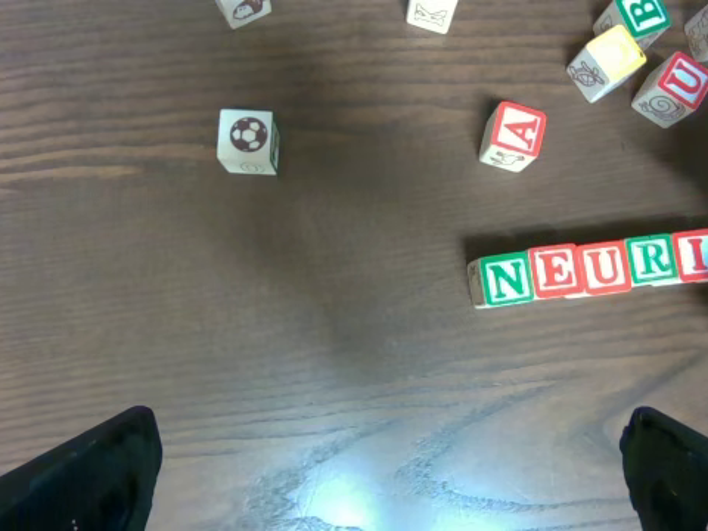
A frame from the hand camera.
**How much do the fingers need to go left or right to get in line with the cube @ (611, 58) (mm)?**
138 millimetres to the right

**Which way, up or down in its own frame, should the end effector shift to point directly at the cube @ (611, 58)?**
up

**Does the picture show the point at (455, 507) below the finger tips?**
yes

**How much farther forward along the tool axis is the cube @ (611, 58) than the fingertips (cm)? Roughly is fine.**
approx. 25 centimetres

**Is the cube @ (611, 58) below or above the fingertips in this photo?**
above

